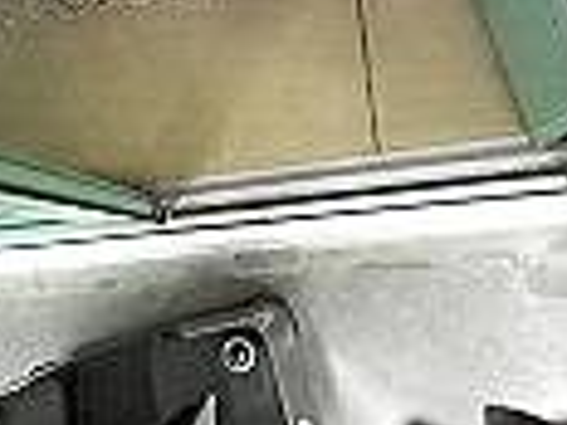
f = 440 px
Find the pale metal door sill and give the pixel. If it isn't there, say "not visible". (373, 217)
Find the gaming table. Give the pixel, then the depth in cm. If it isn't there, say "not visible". not visible
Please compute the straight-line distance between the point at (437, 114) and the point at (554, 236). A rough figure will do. 35 cm
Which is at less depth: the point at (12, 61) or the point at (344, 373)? The point at (344, 373)
